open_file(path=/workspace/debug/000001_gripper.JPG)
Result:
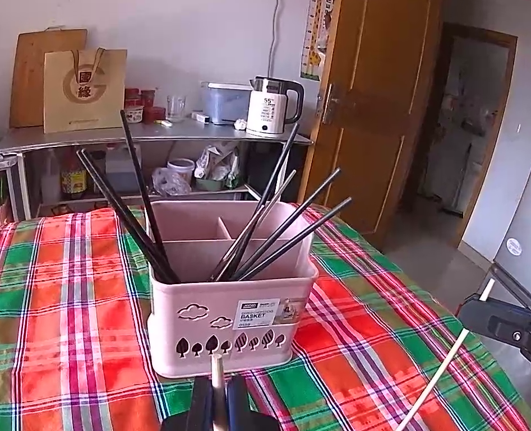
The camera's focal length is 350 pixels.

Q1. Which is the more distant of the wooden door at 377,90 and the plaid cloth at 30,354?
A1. The wooden door

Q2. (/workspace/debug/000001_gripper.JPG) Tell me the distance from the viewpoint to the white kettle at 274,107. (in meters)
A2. 1.298m

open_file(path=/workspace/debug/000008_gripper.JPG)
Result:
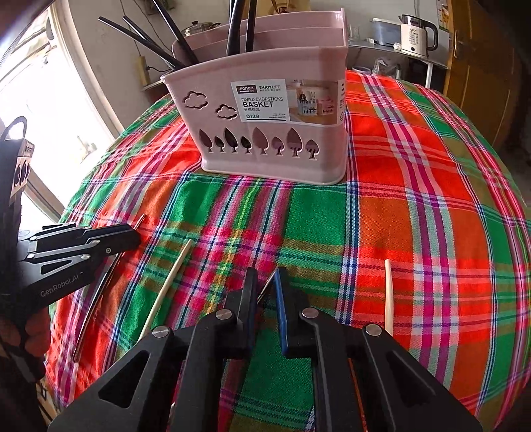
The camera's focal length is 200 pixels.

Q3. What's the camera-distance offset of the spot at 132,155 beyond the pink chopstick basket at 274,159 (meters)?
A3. 0.105m

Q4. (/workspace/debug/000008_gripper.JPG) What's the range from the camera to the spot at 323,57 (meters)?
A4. 0.082m

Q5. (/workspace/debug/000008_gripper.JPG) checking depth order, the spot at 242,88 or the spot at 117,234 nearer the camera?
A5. The spot at 242,88

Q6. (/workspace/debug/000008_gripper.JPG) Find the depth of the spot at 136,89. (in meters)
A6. 0.947m

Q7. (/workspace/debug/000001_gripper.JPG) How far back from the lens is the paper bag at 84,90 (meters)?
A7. 1.104m

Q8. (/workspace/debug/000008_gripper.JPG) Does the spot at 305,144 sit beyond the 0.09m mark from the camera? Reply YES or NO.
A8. YES

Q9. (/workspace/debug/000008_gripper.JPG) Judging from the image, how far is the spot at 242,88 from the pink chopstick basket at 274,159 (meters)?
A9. 0.067m

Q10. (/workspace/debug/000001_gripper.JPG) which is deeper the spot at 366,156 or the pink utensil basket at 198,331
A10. The spot at 366,156

